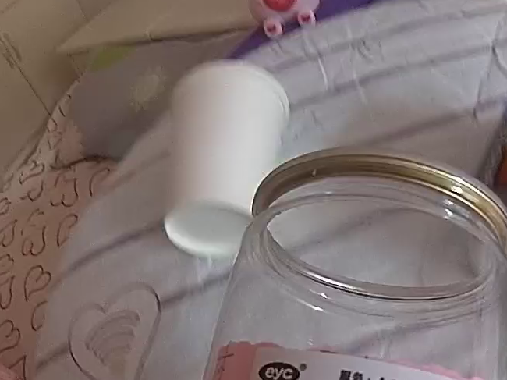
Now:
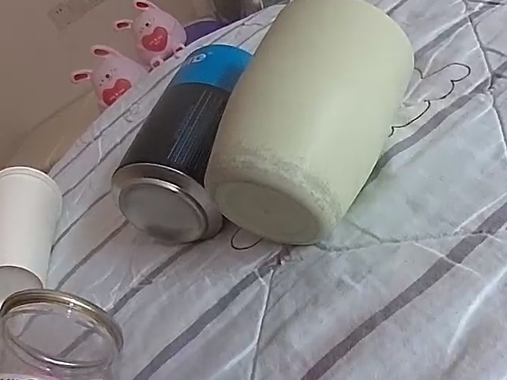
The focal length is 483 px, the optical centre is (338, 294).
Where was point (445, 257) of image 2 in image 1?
out of view
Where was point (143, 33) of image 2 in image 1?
out of view
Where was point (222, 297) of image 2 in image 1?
out of view
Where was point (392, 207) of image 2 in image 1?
out of view
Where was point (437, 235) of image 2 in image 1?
out of view
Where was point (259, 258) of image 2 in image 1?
out of view
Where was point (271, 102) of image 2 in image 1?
out of view
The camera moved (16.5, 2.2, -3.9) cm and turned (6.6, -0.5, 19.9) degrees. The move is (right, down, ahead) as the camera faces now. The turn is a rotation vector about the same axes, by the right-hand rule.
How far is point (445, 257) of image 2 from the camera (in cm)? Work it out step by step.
Match in image 1: out of view, so can't triangulate
Estimated depth ≈ 17.8 cm
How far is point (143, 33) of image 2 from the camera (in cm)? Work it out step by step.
Match in image 1: out of view, so can't triangulate
Estimated depth ≈ 82.3 cm
